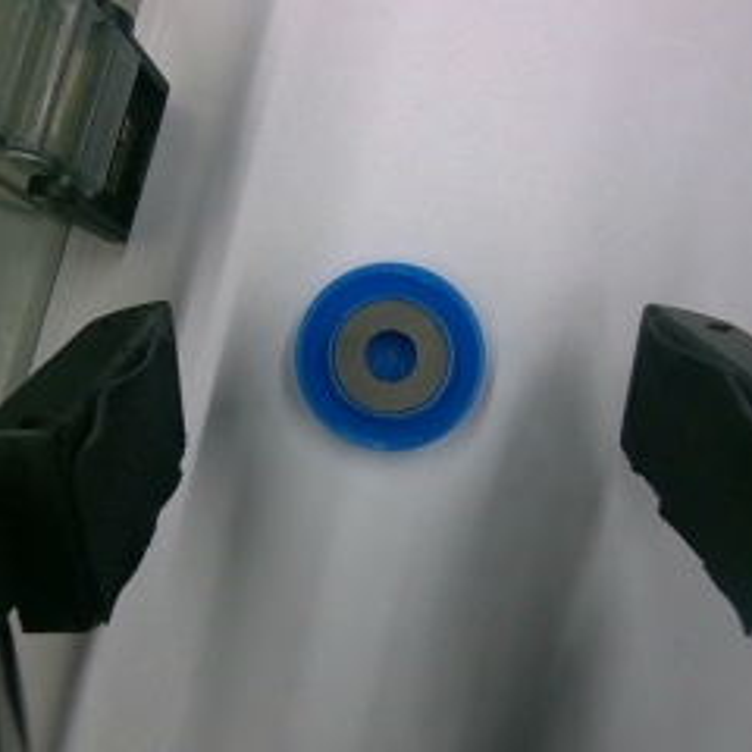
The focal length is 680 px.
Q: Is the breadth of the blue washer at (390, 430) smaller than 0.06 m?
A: yes
